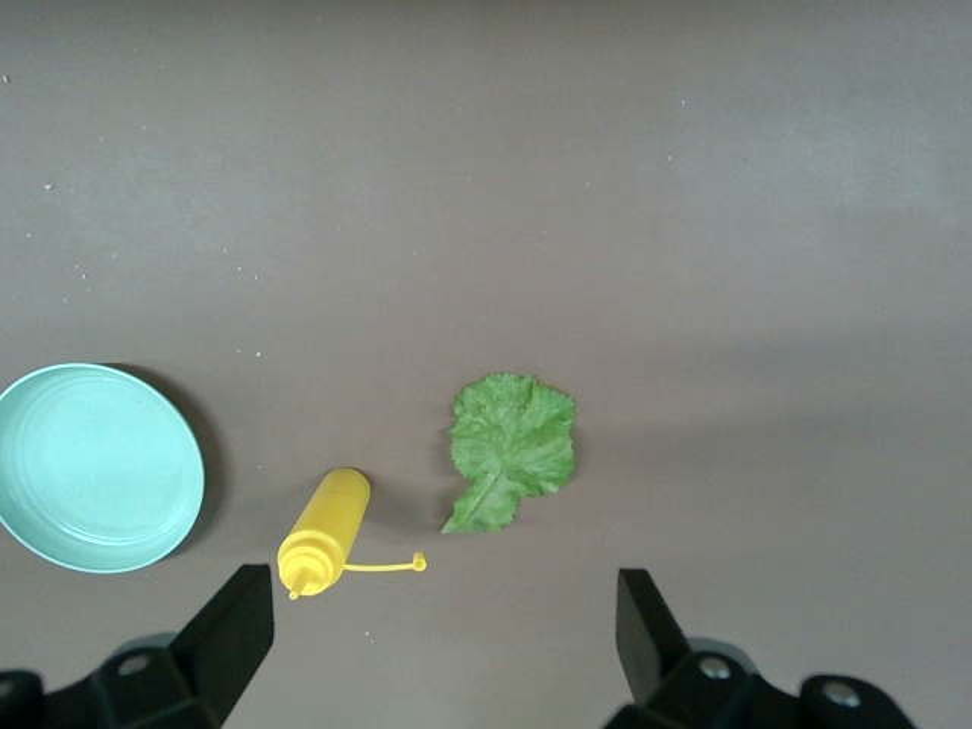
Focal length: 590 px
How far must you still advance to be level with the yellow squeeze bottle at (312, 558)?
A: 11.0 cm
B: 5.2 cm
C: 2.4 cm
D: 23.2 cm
D
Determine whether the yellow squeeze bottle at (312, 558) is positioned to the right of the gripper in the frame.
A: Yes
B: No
B
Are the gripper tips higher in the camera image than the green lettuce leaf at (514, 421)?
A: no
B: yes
A
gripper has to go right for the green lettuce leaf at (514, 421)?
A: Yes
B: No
A
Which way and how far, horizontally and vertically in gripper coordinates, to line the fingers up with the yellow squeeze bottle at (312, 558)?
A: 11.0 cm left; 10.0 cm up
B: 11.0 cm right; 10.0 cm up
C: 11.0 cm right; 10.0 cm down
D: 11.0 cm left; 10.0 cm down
D
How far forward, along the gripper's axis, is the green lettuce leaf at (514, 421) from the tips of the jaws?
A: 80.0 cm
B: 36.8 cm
B
